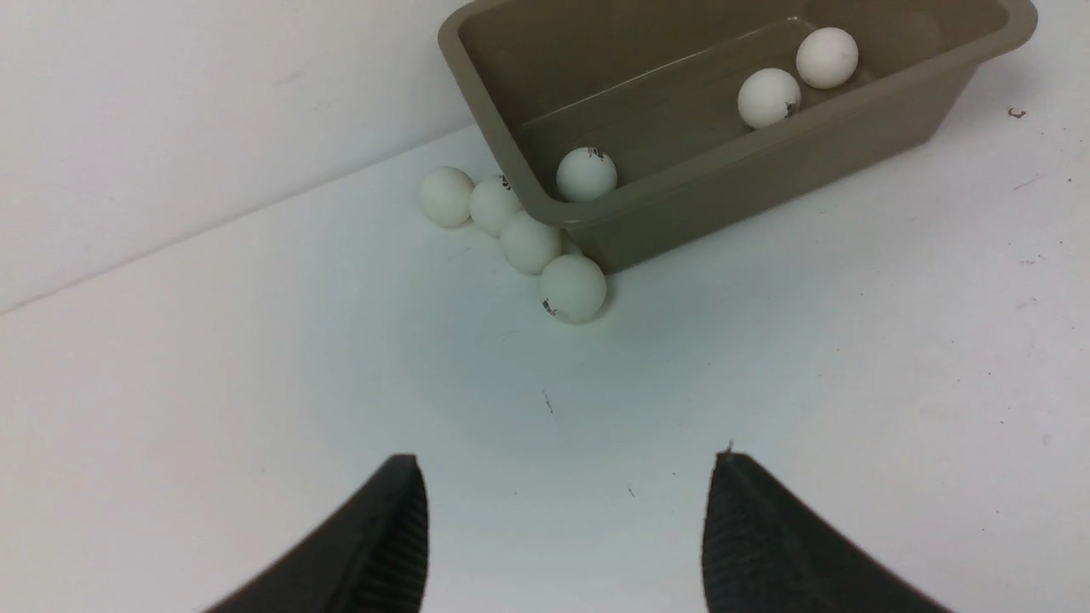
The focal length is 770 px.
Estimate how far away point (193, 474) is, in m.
0.434
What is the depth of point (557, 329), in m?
0.455
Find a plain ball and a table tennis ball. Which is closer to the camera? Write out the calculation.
Plain ball: pixel (573, 279), depth ≈ 43.0 cm
Table tennis ball: pixel (770, 94), depth ≈ 47.8 cm
Depths: 43.0 < 47.8
Closer to the camera: plain ball
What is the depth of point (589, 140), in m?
0.542
